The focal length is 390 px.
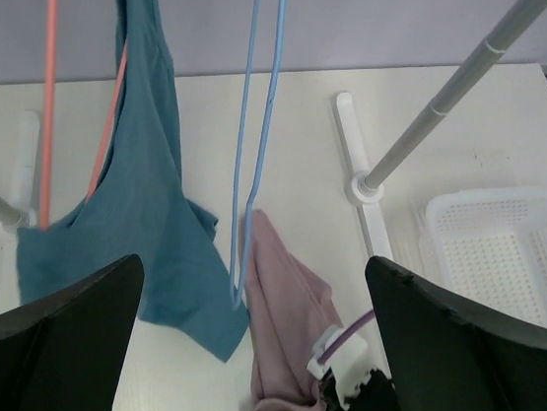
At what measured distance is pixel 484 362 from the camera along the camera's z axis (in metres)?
0.074

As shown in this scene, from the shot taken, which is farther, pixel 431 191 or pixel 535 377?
pixel 431 191

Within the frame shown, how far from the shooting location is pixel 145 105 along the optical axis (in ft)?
1.153

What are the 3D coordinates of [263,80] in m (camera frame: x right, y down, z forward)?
(-0.018, -0.227, 0.701)

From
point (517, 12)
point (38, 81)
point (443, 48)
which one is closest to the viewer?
point (517, 12)

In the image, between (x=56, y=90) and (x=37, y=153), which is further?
(x=56, y=90)

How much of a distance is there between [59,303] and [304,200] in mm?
549

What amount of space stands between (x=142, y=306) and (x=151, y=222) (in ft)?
0.467

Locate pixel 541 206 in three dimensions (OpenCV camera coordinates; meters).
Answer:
(0.416, 0.002, 0.603)

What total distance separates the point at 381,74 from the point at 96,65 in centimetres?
51.5

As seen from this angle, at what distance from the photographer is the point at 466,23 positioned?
67.8 cm

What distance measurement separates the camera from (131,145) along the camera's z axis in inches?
12.70

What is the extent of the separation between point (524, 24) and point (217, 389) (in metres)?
0.519

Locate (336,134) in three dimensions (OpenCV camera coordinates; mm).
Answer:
(111, -125, 684)

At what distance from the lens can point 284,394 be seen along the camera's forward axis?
51.8 cm

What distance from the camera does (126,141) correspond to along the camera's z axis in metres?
0.312

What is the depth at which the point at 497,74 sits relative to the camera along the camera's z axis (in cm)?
79.5

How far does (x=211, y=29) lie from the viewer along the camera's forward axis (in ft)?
1.935

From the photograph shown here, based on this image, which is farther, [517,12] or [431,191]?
[431,191]

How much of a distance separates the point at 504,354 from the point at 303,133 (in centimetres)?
62.5

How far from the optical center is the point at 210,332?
51.7 centimetres

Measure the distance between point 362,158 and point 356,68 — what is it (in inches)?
8.04

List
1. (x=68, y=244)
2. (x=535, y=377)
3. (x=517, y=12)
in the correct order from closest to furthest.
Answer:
1. (x=535, y=377)
2. (x=68, y=244)
3. (x=517, y=12)
